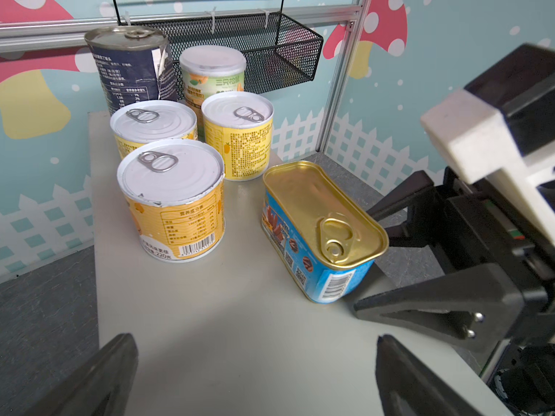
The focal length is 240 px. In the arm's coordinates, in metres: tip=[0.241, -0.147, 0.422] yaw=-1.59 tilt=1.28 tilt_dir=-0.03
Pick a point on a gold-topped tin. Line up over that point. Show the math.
Gold-topped tin: pixel (345, 238)
Going straight down, the gripper lands at: (246, 396)
Error right in the image ≈ 0.063 m
Error up in the image ≈ 0.071 m
Image right, in the arm's axes = (cos(yaw), sin(yaw)) = (cos(-1.59), sin(-1.59)) = (-0.019, -1.000)
Image up, in the arm's axes = (-sin(yaw), cos(yaw)) = (1.000, -0.019)
Move = error right × image right + error up × image up = 0.063 × (-0.019, -1.000) + 0.071 × (1.000, -0.019) = (0.070, -0.064) m
Target = tip + move = (0.241, -0.147) + (0.070, -0.064) = (0.311, -0.211) m
Length of the move = √(0.070² + (-0.064)²) = 0.095 m
Lined up before moving (within 0.02 m)? 0.095 ≥ 0.02, so no
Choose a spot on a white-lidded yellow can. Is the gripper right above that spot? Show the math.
White-lidded yellow can: pixel (238, 114)
Going straight down, the gripper lands at: (246, 396)
Error right in the image ≈ -0.013 m
Error up in the image ≈ 0.208 m
Image right, in the arm's axes = (cos(yaw), sin(yaw)) = (cos(-1.59), sin(-1.59)) = (-0.019, -1.000)
Image up, in the arm's axes = (-sin(yaw), cos(yaw)) = (1.000, -0.019)
Move = error right × image right + error up × image up = -0.013 × (-0.019, -1.000) + 0.208 × (1.000, -0.019) = (0.208, 0.009) m
Target = tip + move = (0.241, -0.147) + (0.208, 0.009) = (0.449, -0.138) m
Length of the move = √(0.208² + 0.009²) = 0.208 m
Lined up (within 0.02 m)? 0.208 ≥ 0.02, so no
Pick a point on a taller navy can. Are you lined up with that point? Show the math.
Taller navy can: pixel (129, 50)
Going straight down, the gripper lands at: (246, 396)
Error right in the image ≈ -0.111 m
Error up in the image ≈ 0.216 m
Image right, in the arm's axes = (cos(yaw), sin(yaw)) = (cos(-1.59), sin(-1.59)) = (-0.019, -1.000)
Image up, in the arm's axes = (-sin(yaw), cos(yaw)) = (1.000, -0.019)
Move = error right × image right + error up × image up = -0.111 × (-0.019, -1.000) + 0.216 × (1.000, -0.019) = (0.218, 0.107) m
Target = tip + move = (0.241, -0.147) + (0.218, 0.107) = (0.459, -0.040) m
Length of the move = √(0.218² + 0.107²) = 0.243 m
Lined up (within 0.02 m)? 0.243 ≥ 0.02, so no
